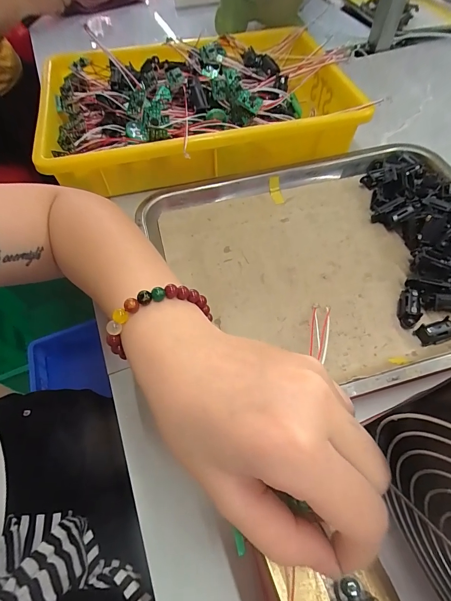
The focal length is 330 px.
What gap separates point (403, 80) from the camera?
0.525m

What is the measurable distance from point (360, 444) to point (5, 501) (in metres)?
0.350

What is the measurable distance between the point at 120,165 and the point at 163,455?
27.9 centimetres

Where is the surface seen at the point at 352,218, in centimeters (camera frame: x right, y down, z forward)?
(13.6, -8.8, 35.6)

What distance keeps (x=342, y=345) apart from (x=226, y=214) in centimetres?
18.4

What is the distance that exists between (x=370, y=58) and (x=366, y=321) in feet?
1.769

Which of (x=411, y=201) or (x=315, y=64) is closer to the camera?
(x=411, y=201)

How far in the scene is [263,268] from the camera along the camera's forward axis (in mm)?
320

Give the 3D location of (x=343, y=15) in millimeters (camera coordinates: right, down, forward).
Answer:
(248, -602, 701)

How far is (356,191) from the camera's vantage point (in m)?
0.383

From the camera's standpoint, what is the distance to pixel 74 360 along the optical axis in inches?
30.35

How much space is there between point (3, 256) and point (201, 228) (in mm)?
185

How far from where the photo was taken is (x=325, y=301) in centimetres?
30.3

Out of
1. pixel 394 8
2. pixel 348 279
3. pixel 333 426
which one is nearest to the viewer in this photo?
pixel 333 426

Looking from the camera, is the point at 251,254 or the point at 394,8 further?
the point at 394,8

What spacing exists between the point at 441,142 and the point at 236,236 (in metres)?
0.321

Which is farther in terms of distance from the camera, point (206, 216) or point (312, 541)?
point (206, 216)

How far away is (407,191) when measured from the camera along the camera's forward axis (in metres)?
0.344

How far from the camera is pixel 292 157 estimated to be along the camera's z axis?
1.284 feet

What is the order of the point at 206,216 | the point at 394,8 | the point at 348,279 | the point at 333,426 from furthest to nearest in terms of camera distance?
the point at 394,8 > the point at 206,216 > the point at 348,279 > the point at 333,426

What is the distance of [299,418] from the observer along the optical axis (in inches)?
4.64

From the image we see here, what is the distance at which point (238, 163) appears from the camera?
386 millimetres

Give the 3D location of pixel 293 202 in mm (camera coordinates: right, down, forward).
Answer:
(77, -111, 376)
